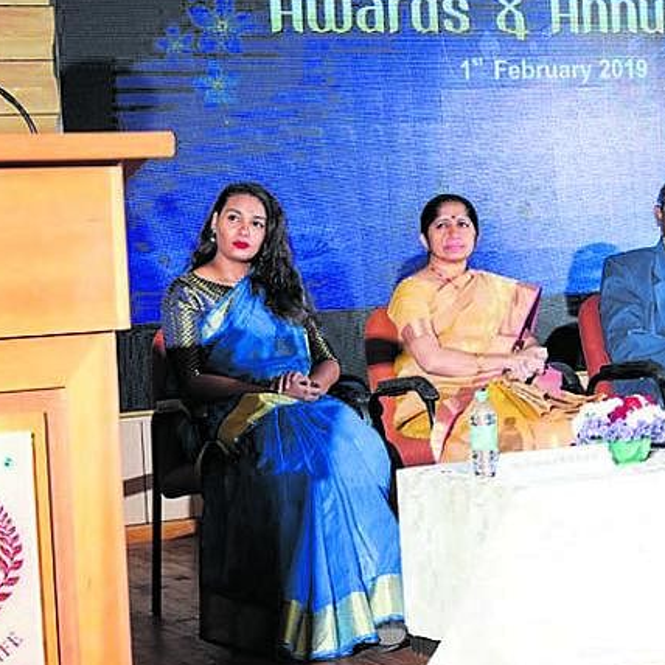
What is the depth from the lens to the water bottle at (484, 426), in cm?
410.2
